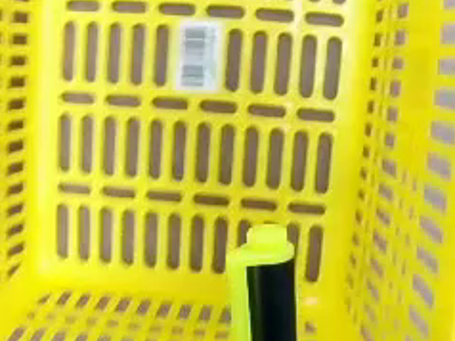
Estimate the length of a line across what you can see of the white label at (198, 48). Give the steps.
Physical size ≈ 3.9 cm
Edges: (197, 91), (200, 22)
Apparent size = √((200 − 197)² + (91 − 22)²) = 69 px
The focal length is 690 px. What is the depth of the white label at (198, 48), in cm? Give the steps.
Depth = focal length × physical size ÷ apparent size = 690 × 3.9 ÷ 69 = 39.0 cm
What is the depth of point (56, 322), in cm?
37.1
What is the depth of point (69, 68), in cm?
38.7
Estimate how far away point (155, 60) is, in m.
0.382
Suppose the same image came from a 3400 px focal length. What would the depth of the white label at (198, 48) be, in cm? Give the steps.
Depth = focal length × physical size ÷ apparent size = 3400 × 3.9 ÷ 69 = 192.2 cm
